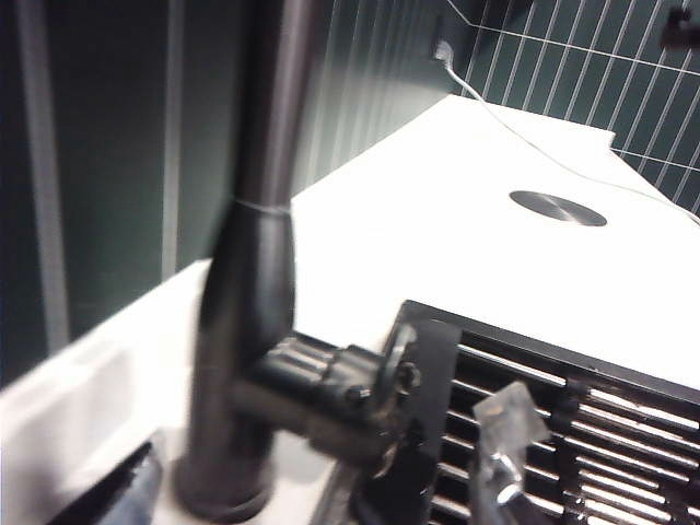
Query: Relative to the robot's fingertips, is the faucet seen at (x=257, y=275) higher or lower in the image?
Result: higher
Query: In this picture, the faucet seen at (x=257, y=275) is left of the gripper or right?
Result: left
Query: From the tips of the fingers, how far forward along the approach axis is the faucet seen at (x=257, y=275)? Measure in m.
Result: 0.085 metres
